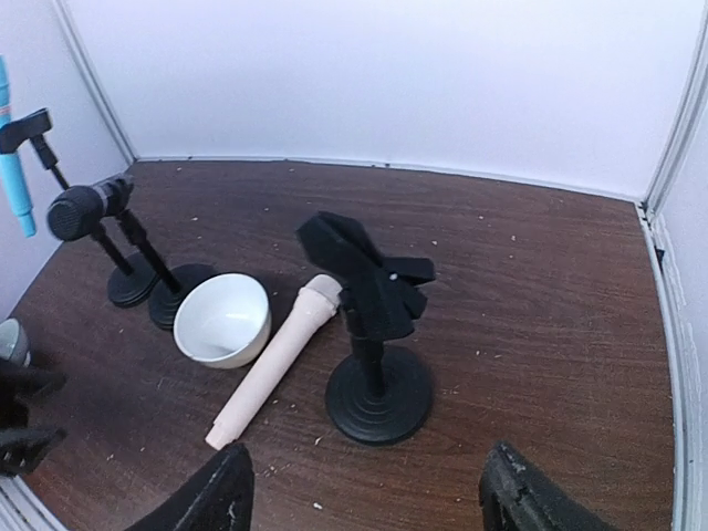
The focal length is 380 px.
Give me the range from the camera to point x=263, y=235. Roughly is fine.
The depth is 56 centimetres.
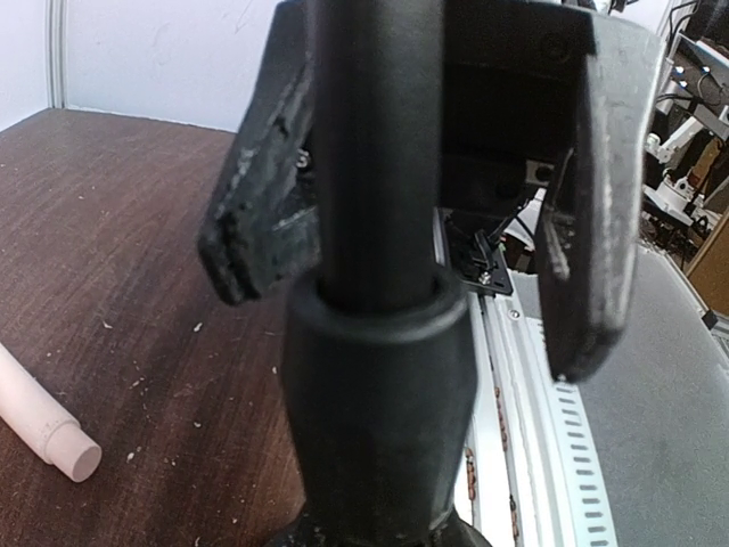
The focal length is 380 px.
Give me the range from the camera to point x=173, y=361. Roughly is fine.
The depth is 22 centimetres.
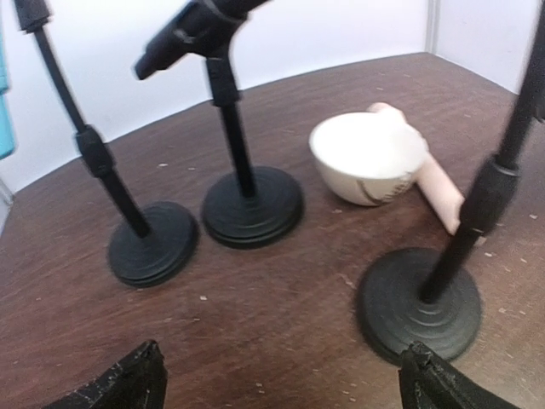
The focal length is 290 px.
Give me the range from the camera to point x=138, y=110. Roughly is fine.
The depth is 51 centimetres.
